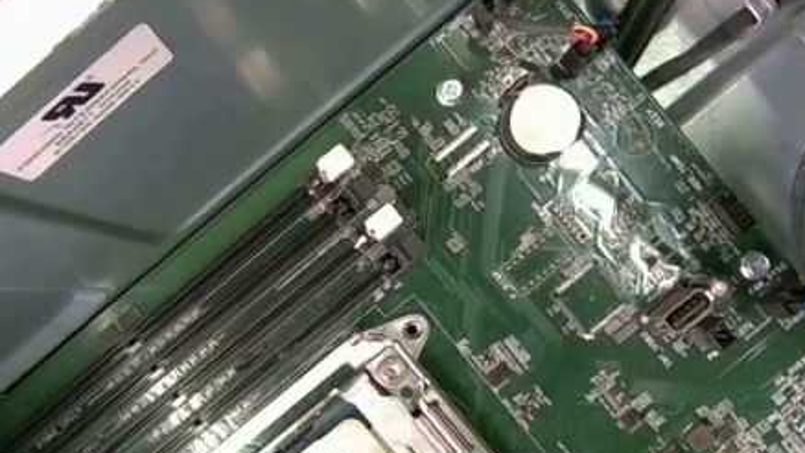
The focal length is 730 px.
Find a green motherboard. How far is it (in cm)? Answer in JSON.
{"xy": [588, 310], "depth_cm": 21.1}
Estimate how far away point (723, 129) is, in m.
0.221
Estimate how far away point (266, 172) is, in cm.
21.3
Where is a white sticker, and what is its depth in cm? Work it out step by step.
Location: (142, 54)
Endpoints: (5, 174), (158, 38)
Span in pixels = sqrt((158 - 5)^2 + (174 - 38)^2) = 205 px
Physical span ≈ 3.0 cm
Distance from the camera = focal length * physical span / span in pixels = 730 * 3.0 / 205 = 10.7 cm
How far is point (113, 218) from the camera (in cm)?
15.9
